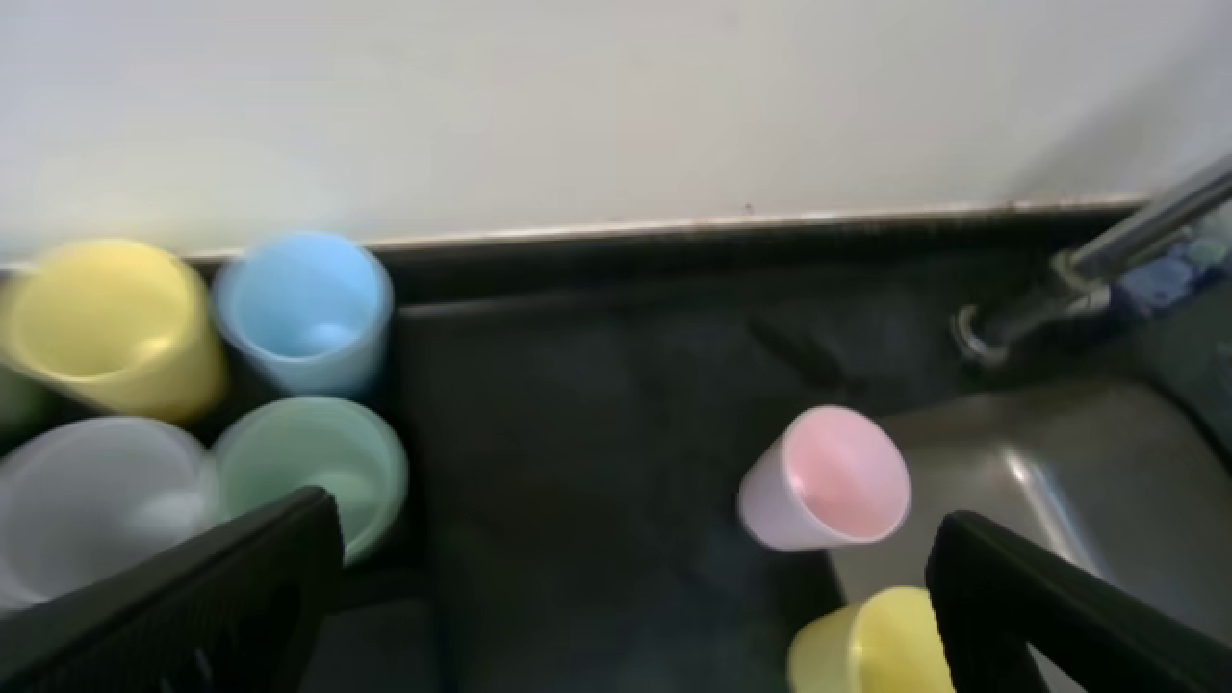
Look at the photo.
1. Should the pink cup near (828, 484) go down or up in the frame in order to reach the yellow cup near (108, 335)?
up
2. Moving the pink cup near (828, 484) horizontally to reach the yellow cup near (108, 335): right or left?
left
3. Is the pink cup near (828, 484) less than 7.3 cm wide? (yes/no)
no
